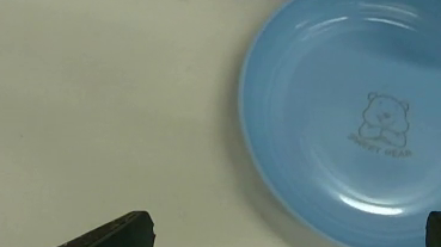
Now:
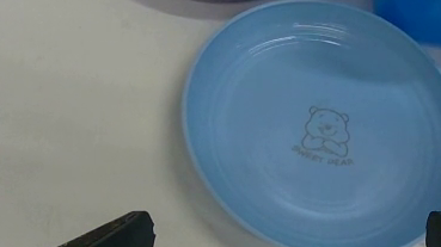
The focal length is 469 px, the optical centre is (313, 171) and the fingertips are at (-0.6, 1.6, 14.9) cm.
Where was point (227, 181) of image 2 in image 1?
[281, 169]
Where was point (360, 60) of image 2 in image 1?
[425, 44]
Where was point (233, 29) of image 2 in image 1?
[295, 6]
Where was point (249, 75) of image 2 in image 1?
[308, 57]
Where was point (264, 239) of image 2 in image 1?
[314, 231]
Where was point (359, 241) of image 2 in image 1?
[411, 238]
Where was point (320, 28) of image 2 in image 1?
[387, 8]
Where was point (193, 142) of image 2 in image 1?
[248, 127]
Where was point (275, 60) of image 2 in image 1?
[336, 41]
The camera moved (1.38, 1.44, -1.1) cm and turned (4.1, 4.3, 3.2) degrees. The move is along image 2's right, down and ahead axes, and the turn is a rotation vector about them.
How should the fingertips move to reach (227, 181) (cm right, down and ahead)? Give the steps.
Same point in image 1: (281, 169)
Lens distortion: small
With the camera's turn undone = (281, 169) rotated by (-4.1, -4.3, -3.2) degrees = (246, 206)
Shift in y = 206 - 181 = 25 px
Pixels from centre = 206 - 171 = 35 px
Depth = (focal length * move down - pixels from centre * move ahead) / shift = (469 * 1.44 - 35 * (-1.1)) / 25 = (675.36 - (-38.5)) / 25 = 713.86 / 25 = 28.6 cm
Right of the camera = (x - centre x) * depth / focal length = (227 - 313) * 28.6 / 469 = -5.2 cm
Down from the camera = (y - centre y) * depth / focal length = (181 - 171) * 28.6 / 469 = 0.6 cm
From the fingertips = (right, down, depth) - fingertips = (-5.2, 0.6, 28.6) - (-0.6, 1.6, 14.9) = (-4.6, -1.0, 13.7) cm
Would closing now pinch that exact spot? no
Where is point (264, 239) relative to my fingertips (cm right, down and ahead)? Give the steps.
Same point in image 1: (314, 231)
Lens distortion: small
With the camera's turn undone = (314, 231) rotated by (-4.1, -4.3, -3.2) degrees = (283, 267)
Shift in y = 267 - 239 = 28 px
Pixels from centre = 267 - 171 = 96 px
Depth = (focal length * move down - pixels from centre * move ahead) / shift = (469 * 1.44 - 96 * (-1.1)) / 28 = (675.36 - (-105.6)) / 28 = 780.96 / 28 = 27.9 cm
Right of the camera = (x - centre x) * depth / focal length = (264 - 313) * 27.9 / 469 = -2.9 cm
Down from the camera = (y - centre y) * depth / focal length = (239 - 171) * 27.9 / 469 = 4.0 cm
From the fingertips = (right, down, depth) - fingertips = (-2.9, 4.0, 27.9) - (-0.6, 1.6, 14.9) = (-2.3, 2.4, 13.0) cm
Would closing now pinch that exact spot? no
